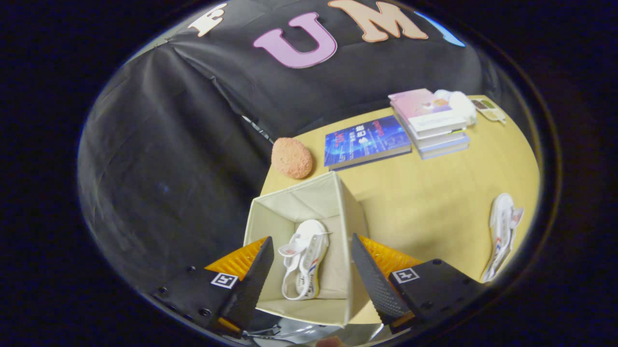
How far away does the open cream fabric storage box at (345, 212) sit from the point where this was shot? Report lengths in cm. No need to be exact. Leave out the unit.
20
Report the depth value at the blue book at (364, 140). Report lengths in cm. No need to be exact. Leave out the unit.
45
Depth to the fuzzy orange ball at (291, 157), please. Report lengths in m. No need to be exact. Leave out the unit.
0.49
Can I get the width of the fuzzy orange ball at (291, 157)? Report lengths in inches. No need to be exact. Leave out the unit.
6
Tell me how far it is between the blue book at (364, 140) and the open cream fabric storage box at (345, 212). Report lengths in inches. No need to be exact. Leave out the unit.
13
